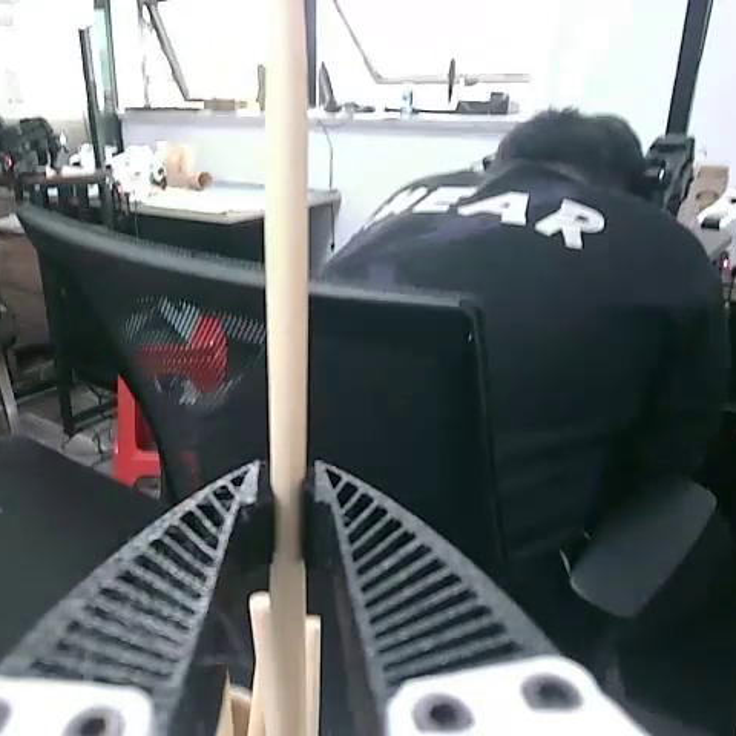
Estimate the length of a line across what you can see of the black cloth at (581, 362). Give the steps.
Physical size ≈ 43.2 cm
Opposite edges: (452, 173), (660, 477)
Apparent size = √((660 - 452)² + (477 - 173)²) = 368 px
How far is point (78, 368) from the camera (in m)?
2.254
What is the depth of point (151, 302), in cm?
49.7
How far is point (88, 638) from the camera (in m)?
0.085
